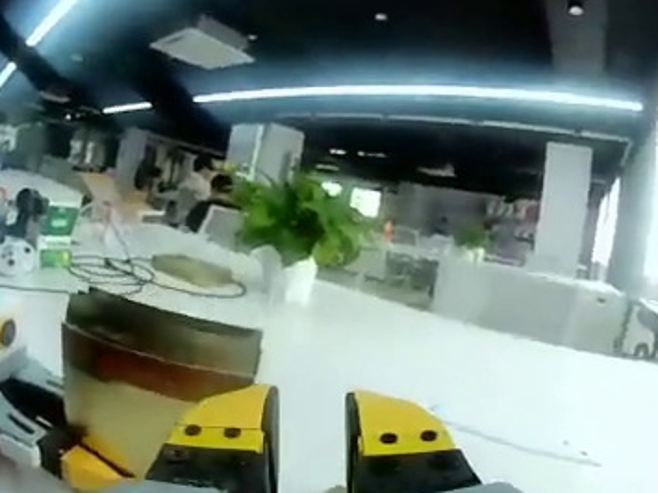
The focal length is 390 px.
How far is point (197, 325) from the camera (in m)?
0.208
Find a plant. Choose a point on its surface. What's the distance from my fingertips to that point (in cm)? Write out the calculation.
Where the fingertips would meet: pixel (357, 363), depth: about 12.8 cm
Plant: pixel (291, 217), depth: about 90.2 cm
Forward = object depth - fingertip depth = 90.2 - 12.8 = 77.4 cm
Right of the fingertips: about -8.6 cm
Down from the fingertips: about -2.2 cm
Total distance = sqrt(forward^2 + right^2 + down^2) = sqrt(77.4^2 + (-8.6)^2 + (-2.2)^2) = 77.9 cm
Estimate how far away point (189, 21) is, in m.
3.520
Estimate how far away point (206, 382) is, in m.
0.195
